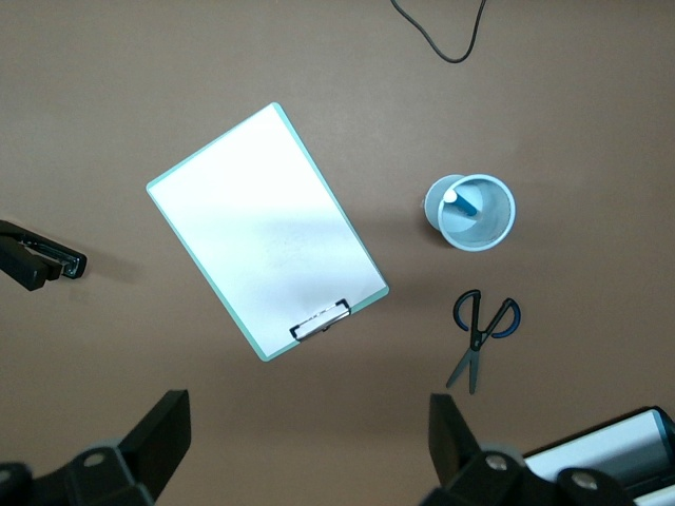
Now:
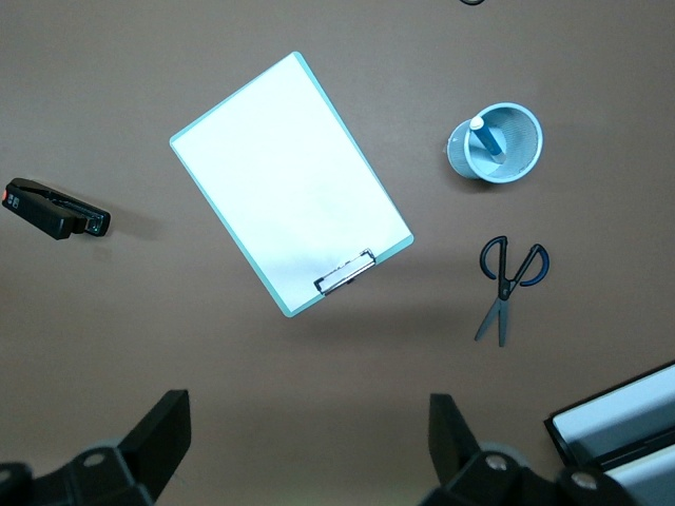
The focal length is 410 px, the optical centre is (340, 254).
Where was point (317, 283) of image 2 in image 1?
[293, 330]
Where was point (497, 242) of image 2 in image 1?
[470, 296]
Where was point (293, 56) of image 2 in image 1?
[272, 107]
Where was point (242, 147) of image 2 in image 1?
[219, 195]
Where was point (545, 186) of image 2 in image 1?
[520, 242]
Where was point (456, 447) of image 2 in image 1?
on the gripper
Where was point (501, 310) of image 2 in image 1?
[472, 360]
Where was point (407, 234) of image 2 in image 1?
[382, 286]
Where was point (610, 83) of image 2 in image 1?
[586, 145]
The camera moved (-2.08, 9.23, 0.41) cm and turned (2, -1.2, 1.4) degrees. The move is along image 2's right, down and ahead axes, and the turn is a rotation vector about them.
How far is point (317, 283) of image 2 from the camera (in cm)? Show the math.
Same point in image 1: (293, 330)
Lens distortion: small
Without the rotation = (293, 330) rotated by (-2, 1.2, -1.4) degrees = (303, 346)
Parallax in y = 346 − 283 = 63 px
Pixels from centre = 346 − 254 = 92 px
Depth = (focal length × move down − pixels from centre × move ahead) ÷ parallax = (410 × 9.23 − 92 × 0.41) ÷ 63 = (3784.3 − 37.72) ÷ 63 = 3746.58 ÷ 63 = 59.5 cm
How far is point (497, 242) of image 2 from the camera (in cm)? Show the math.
Same point in image 1: (470, 296)
Lens distortion: small
Without the rotation = (470, 296) rotated by (-2, 1.2, -1.4) degrees = (481, 308)
Parallax in y = 308 − 242 = 66 px
Pixels from centre = 308 − 254 = 54 px
Depth = (focal length × move down − pixels from centre × move ahead) ÷ parallax = (410 × 9.23 − 54 × 0.41) ÷ 66 = (3784.3 − 22.14) ÷ 66 = 3762.16 ÷ 66 = 57.0 cm
